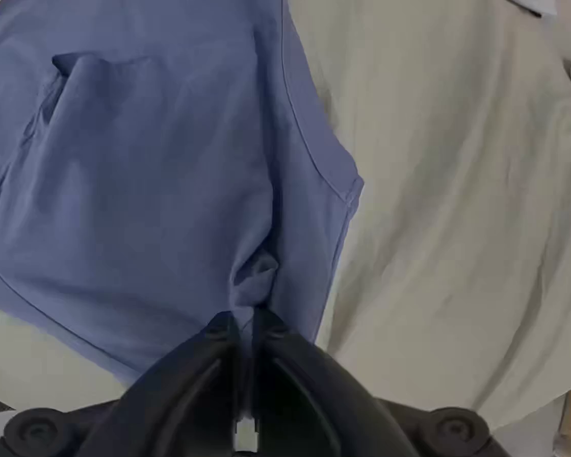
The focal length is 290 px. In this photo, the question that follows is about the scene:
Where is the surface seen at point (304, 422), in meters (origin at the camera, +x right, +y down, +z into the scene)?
(0.007, 0.052, 0.067)

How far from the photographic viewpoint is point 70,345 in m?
0.129

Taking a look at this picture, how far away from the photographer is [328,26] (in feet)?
0.522

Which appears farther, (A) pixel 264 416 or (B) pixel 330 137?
(B) pixel 330 137

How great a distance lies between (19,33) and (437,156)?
348 millimetres

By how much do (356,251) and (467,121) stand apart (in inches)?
4.29

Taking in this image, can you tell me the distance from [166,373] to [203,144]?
0.108 metres

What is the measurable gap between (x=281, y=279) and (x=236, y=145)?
0.068m

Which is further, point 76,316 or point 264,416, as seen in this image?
point 76,316

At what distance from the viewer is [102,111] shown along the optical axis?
136 millimetres

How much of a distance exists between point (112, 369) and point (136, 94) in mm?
158

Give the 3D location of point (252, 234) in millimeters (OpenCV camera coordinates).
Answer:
(-15, 3, 131)

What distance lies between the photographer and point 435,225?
14.1 cm

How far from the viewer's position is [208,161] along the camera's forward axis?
0.136m

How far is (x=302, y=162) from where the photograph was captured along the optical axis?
0.133 meters

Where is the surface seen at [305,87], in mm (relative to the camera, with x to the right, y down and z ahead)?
(12, -73, 141)

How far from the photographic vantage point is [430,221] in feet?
0.462

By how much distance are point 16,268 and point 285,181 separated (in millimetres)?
171

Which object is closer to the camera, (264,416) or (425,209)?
(264,416)

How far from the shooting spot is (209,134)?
138mm

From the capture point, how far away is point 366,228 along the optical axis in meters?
0.139
